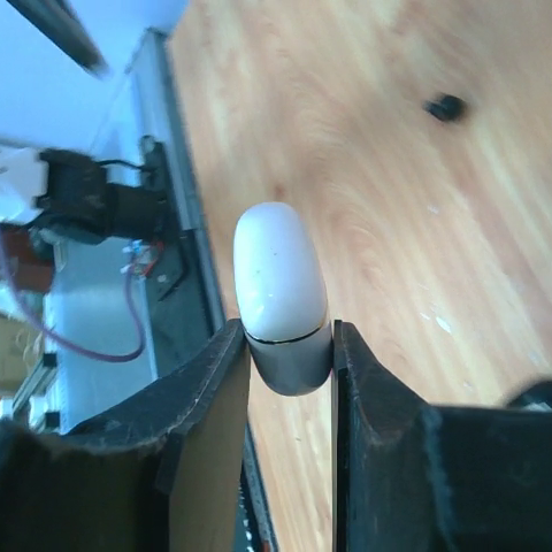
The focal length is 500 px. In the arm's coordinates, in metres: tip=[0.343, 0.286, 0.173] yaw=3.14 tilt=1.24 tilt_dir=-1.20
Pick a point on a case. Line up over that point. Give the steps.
Case: at (280, 277)
Spot straight below the gripper: (518, 347)
Gap right in the image ≈ 0.024 m, after correcting for the viewing angle (in raw pixels, the point is left of the landing spot)
Gap up in the image ≈ 0.011 m
Image right, in the arm's axes = (cos(yaw), sin(yaw)) = (cos(3.14), sin(3.14)) = (-1.000, 0.002)
Image up, in the arm's axes = (-sin(yaw), cos(yaw)) = (-0.002, -1.000)
Move = gap right × image right + gap up × image up = 0.024 × (-1.000, 0.002) + 0.011 × (-0.002, -1.000) = (-0.024, -0.011) m
Target = tip + move = (0.343, 0.286) + (-0.024, -0.011) = (0.319, 0.275) m
Distance to move = √((-0.024)² + (-0.011)²) = 0.026 m
Lined up before the move (within 0.02 m)? 0.026 ≥ 0.02, so no
